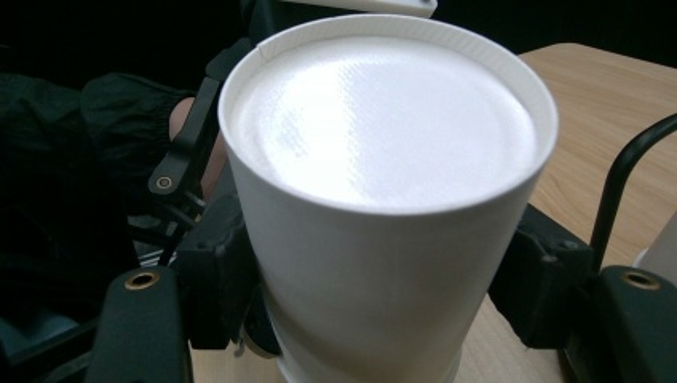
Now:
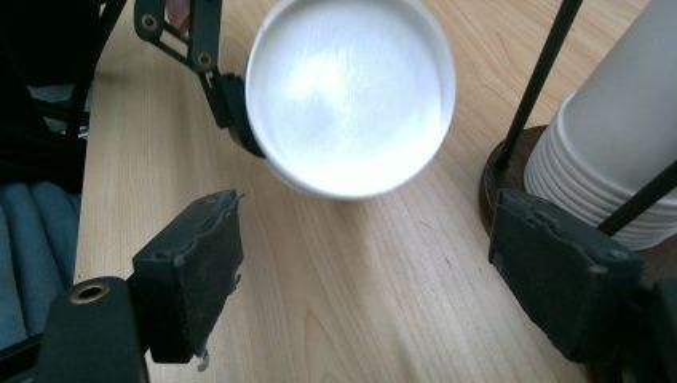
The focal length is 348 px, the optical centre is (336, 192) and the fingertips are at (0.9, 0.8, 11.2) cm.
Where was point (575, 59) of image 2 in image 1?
[643, 199]
